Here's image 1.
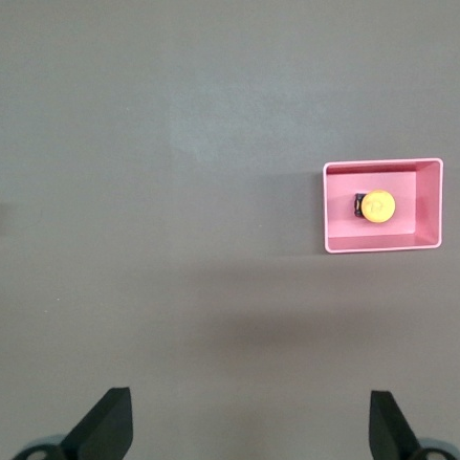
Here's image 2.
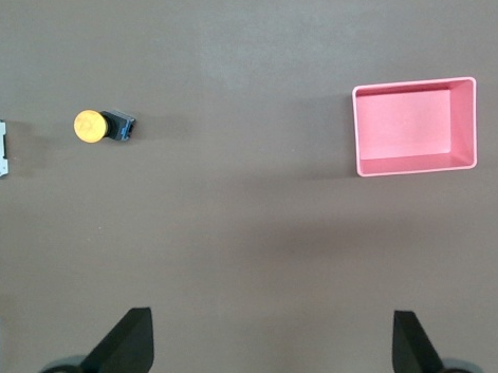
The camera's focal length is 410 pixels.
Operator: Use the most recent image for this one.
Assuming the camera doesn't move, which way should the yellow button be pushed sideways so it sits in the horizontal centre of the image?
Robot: Right
